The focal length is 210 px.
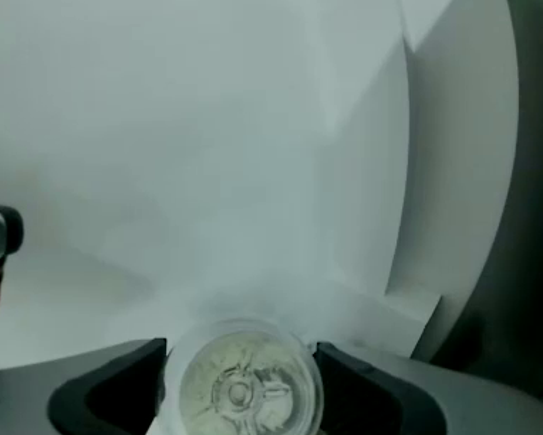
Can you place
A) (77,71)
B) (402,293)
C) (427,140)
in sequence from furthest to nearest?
(402,293) → (427,140) → (77,71)

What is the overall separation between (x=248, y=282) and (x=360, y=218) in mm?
255

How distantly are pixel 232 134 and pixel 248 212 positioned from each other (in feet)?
0.385

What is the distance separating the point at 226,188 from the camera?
299mm

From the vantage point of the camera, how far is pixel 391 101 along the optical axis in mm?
316

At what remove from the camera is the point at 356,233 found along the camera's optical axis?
44.2cm

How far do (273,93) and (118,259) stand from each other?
0.323m

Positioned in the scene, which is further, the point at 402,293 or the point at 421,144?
the point at 402,293

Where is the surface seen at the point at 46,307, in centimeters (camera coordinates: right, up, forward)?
(-26.0, -10.0, 15.6)

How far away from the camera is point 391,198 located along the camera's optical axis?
14.55 inches

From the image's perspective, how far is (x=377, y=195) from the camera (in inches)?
15.27

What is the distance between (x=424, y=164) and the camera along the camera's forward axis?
36.9cm

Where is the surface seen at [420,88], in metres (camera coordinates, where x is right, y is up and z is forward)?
(0.270, 0.234, 0.330)

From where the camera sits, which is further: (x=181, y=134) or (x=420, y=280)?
(x=420, y=280)

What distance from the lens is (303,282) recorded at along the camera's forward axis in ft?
1.530

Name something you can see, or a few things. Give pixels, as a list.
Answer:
- clear plastic bottle (245, 398)

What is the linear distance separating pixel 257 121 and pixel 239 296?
0.935 ft

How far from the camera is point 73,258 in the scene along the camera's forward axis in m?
0.178
